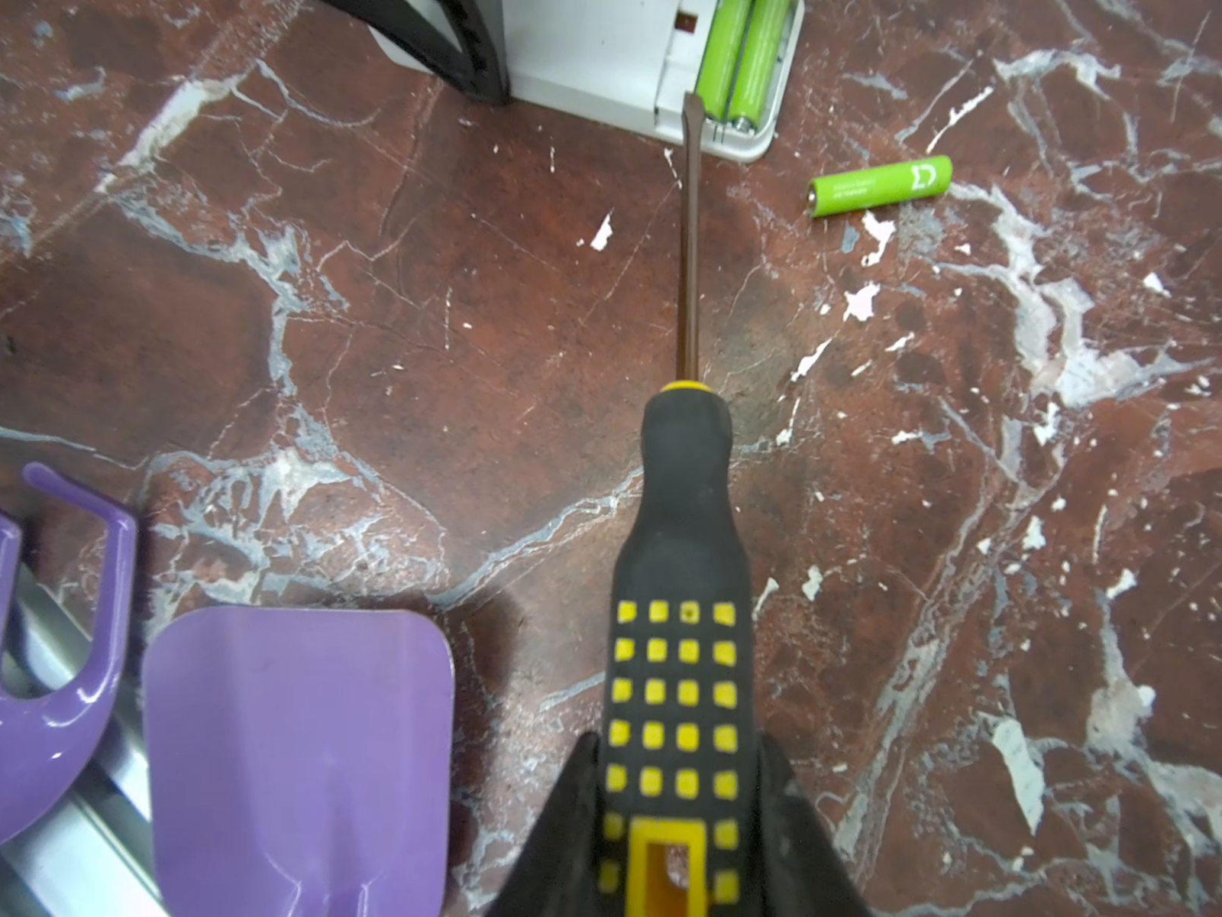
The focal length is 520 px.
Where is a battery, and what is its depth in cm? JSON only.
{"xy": [880, 186], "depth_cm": 15.7}
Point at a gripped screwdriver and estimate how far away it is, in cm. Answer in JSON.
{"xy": [681, 823], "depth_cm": 6.6}
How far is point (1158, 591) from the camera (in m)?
0.151
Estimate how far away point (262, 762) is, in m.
0.131
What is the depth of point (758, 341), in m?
0.159
